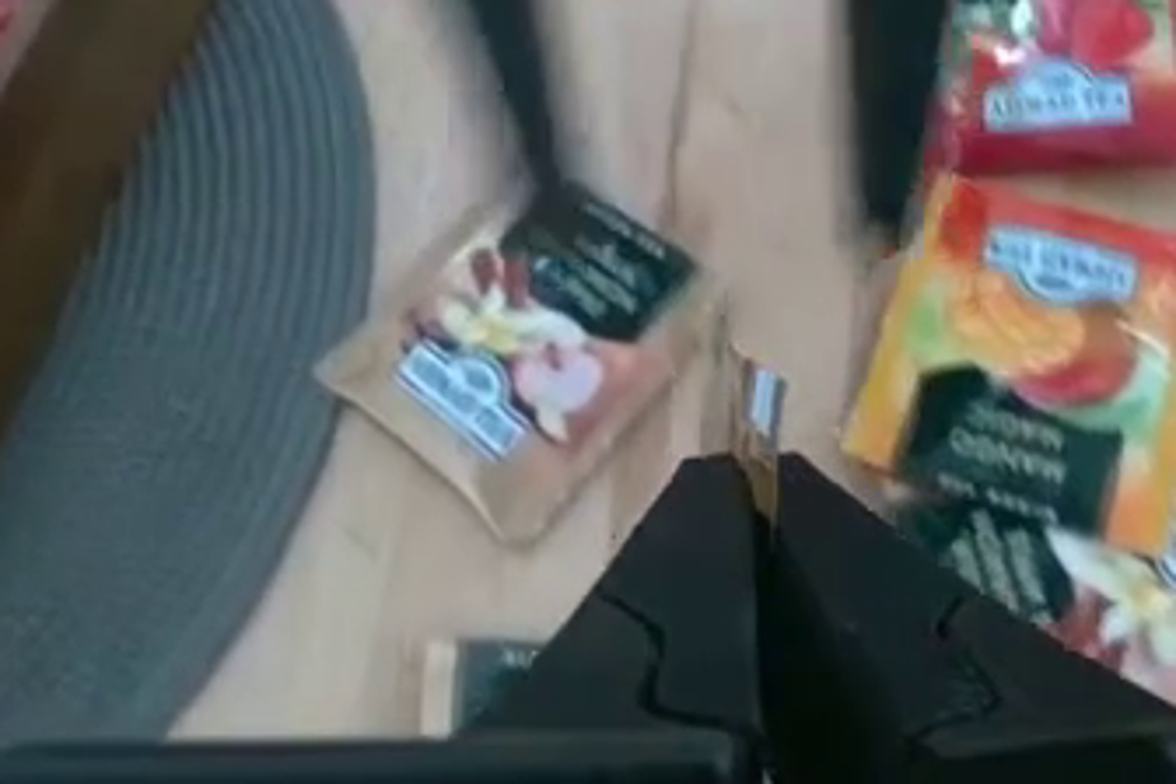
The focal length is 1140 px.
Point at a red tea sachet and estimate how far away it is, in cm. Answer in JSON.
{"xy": [1072, 68], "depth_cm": 26.4}
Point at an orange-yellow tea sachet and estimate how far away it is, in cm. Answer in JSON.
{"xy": [1030, 376], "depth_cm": 23.7}
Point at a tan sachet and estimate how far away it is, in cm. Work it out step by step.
Pixel: (526, 344)
Edge pixels: (424, 458), (633, 222)
Span in pixels = √((633 - 424)² + (458 - 222)²) = 315 px
Physical span ≈ 7.2 cm
Distance from the camera = focal length · physical span / span in pixels = 1140 · 7.2 / 315 = 26.1 cm
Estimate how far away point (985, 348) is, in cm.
24.2
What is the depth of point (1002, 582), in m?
0.221
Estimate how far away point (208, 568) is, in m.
0.244
